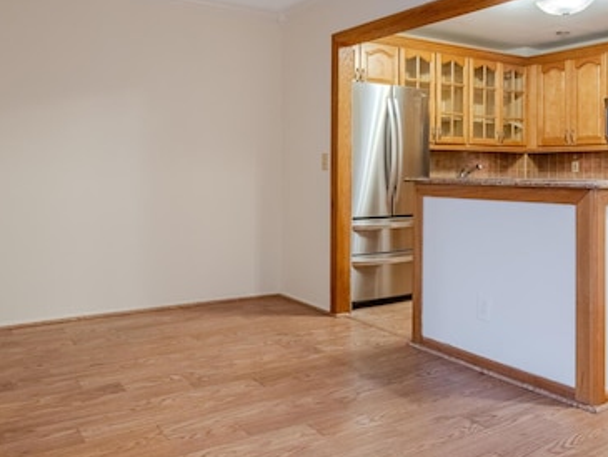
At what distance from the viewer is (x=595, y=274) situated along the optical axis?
2.59m

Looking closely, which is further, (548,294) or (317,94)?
(317,94)

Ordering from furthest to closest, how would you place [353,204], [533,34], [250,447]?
1. [533,34]
2. [353,204]
3. [250,447]

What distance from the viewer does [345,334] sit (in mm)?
3831

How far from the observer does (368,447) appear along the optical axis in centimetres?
227

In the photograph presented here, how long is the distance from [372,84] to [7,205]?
9.16 ft

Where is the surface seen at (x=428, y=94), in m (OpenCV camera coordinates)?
(1.13, -1.22, 5.11)

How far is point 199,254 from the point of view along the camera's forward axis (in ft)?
14.9

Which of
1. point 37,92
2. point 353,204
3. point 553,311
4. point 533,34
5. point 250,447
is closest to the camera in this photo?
point 250,447

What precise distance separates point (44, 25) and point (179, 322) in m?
2.24

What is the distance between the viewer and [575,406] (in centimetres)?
268

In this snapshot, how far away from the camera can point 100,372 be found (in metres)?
3.06

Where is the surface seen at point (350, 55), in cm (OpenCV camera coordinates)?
(35, -131, 424)

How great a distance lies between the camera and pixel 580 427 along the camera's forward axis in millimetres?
2468

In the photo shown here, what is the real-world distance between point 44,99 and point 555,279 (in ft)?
10.9

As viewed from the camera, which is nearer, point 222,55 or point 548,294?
point 548,294

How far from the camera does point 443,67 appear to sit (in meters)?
5.28

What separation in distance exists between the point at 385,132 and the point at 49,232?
8.58 ft

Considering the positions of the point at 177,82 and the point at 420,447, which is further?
the point at 177,82

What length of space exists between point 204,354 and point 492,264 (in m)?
1.69

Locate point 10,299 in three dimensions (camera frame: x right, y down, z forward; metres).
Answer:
(-1.95, 0.47, 3.82)

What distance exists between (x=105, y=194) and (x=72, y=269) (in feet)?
1.87

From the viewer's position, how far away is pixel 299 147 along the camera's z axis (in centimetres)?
466
